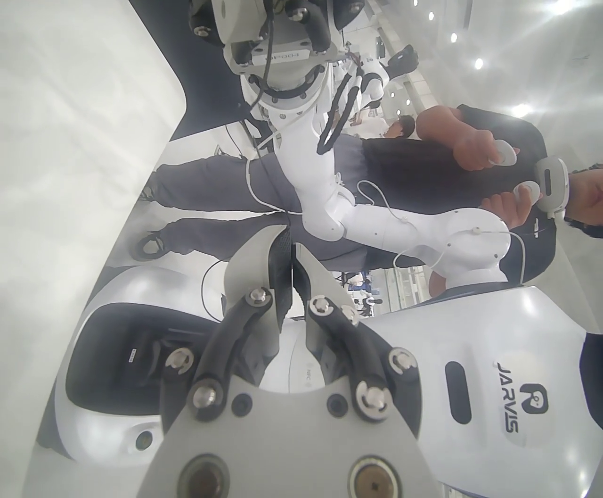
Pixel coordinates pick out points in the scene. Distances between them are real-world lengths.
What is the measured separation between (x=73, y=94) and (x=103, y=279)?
0.60 meters

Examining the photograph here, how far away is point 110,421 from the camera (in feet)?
1.77

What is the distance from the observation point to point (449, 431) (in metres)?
0.26

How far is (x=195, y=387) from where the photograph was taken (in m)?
0.06

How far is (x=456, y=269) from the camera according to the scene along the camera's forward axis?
1.286 feet

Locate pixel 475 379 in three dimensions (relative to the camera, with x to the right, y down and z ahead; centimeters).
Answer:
(22.3, 16.0, 26.0)

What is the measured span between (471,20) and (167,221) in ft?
20.09

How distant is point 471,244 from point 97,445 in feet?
3.09

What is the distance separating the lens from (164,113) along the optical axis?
1.257 feet

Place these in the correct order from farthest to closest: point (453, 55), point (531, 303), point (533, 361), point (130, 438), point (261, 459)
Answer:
point (453, 55)
point (130, 438)
point (531, 303)
point (533, 361)
point (261, 459)

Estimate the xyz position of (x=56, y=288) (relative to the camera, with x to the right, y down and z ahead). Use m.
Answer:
(-0.249, 0.041, 0.220)

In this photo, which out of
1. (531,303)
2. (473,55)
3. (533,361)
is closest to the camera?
(533,361)

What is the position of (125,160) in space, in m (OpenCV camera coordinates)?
(-0.239, -0.126, 0.310)

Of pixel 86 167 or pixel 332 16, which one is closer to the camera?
pixel 332 16

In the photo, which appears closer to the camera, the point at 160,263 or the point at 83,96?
the point at 83,96

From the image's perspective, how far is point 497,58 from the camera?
345.1cm

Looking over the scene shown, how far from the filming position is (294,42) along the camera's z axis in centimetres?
11.8

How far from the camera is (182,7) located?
38.7cm

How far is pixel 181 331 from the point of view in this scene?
0.83m

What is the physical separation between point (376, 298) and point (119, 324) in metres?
5.64

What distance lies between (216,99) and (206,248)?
1.858ft
